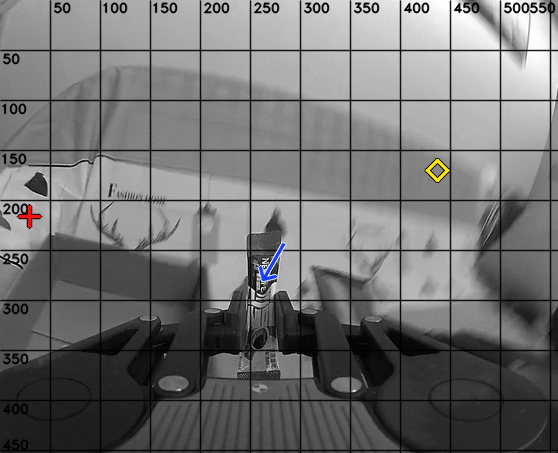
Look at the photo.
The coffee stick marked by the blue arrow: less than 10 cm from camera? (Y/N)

N.

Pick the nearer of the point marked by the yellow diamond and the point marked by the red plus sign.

point marked by the red plus sign

